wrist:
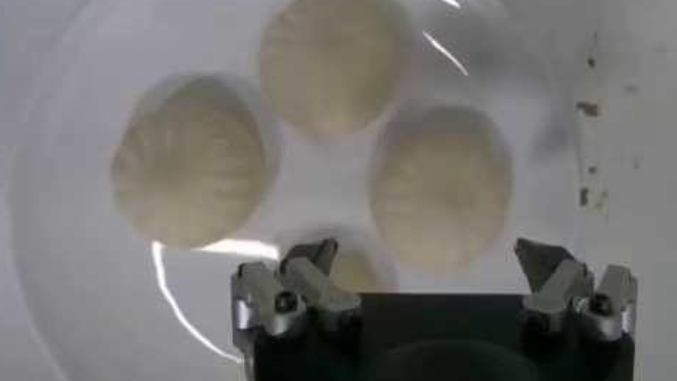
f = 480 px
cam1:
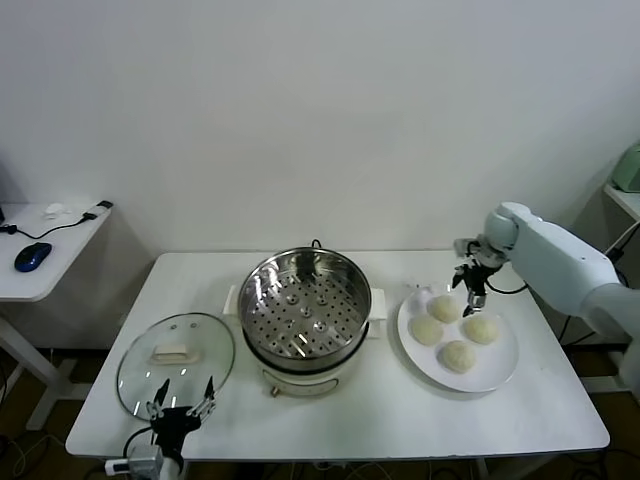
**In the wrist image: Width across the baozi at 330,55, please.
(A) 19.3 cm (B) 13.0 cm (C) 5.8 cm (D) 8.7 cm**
D

